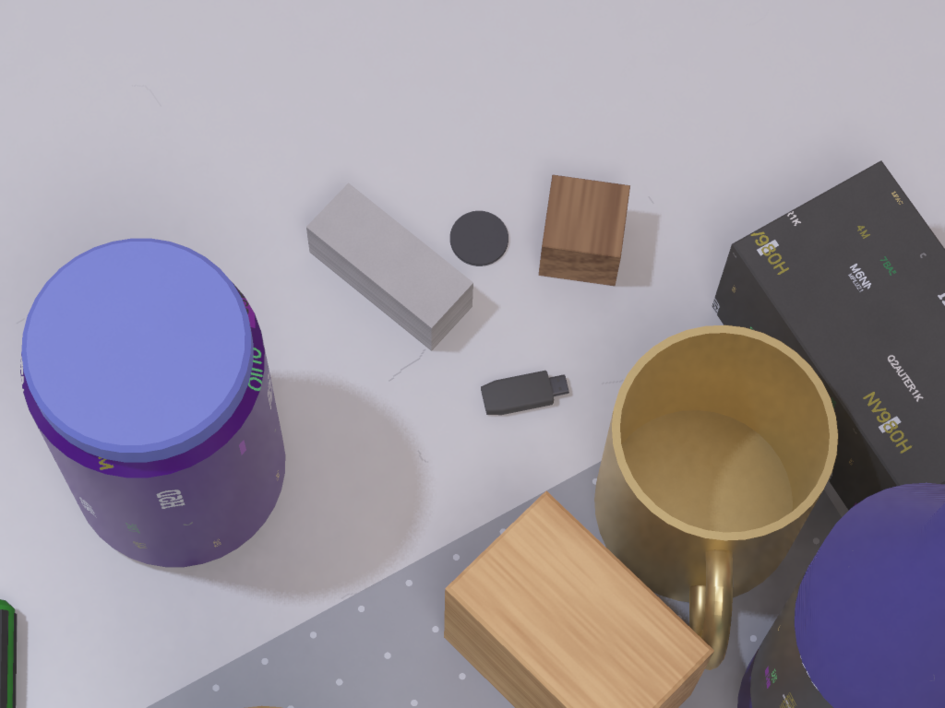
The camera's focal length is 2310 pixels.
In this image, is the cube located at (584, 230) over 30 inches away from the camera? Yes or no? Yes
how far away is the jar located at (155, 400) from the camera in this shot Approximately 31 inches
Along the viewing direction, how far away is the block located at (568, 621)? Approximately 32 inches
Depth to the spot at pixel (252, 72), please. Approximately 39 inches
depth of the box located at (855, 323) Approximately 34 inches
Range to the spot at pixel (245, 409)? Approximately 31 inches
Find the depth of the spot at pixel (681, 496). Approximately 36 inches
Under 81 inches from the camera, the spot at pixel (65, 251)? Yes or no? Yes
